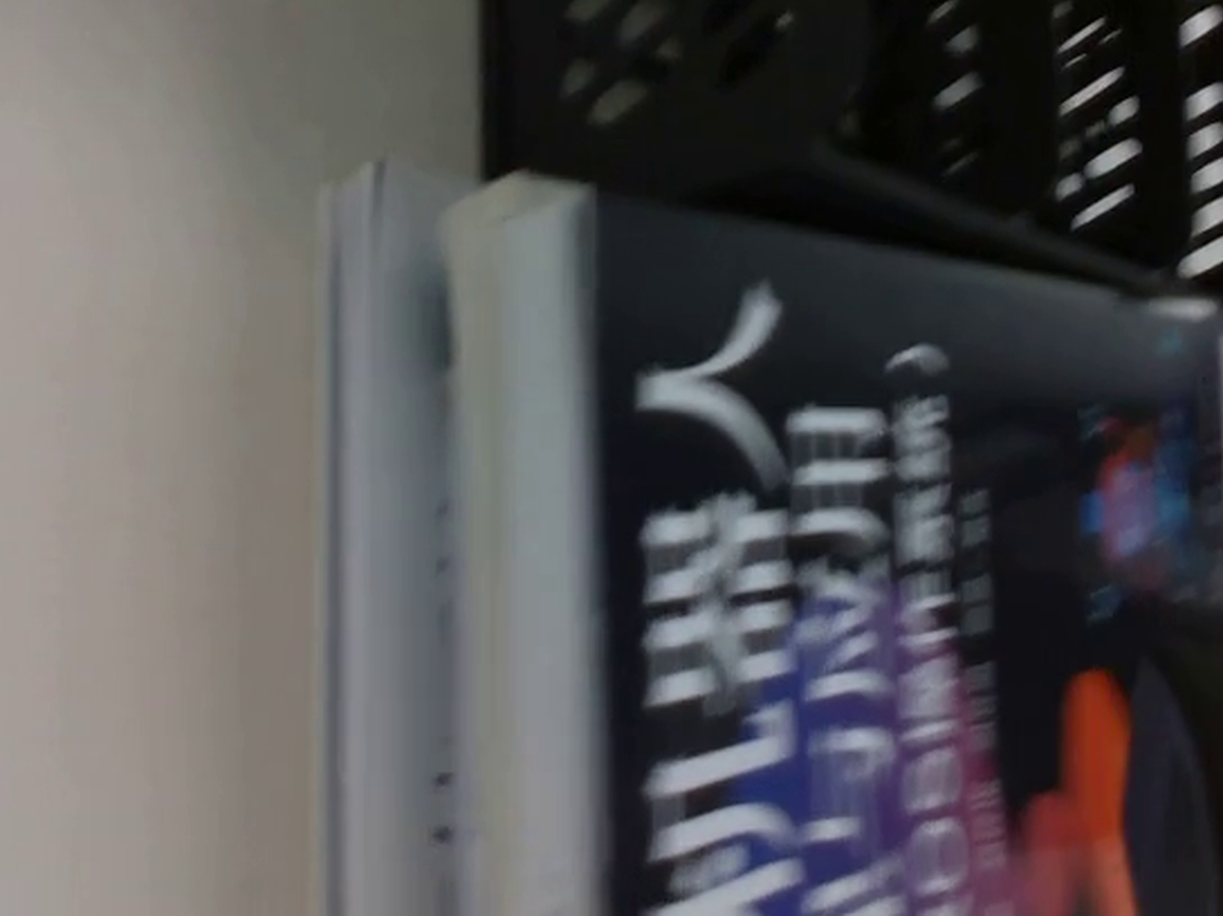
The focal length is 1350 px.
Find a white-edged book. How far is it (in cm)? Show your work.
Position in the image: (384, 557)
Endpoints: (318, 538), (450, 540)
Apparent span = sqrt((450 - 318)^2 + (540 - 538)^2) = 132 px
True span ≈ 2.1 cm
Distance from the camera = focal length * true span / apparent span = 1350 * 2.1 / 132 = 21.5 cm
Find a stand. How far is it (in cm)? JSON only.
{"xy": [898, 21], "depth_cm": 45.2}
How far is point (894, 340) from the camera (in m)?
0.271
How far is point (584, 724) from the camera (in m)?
0.198
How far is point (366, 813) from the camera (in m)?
0.210
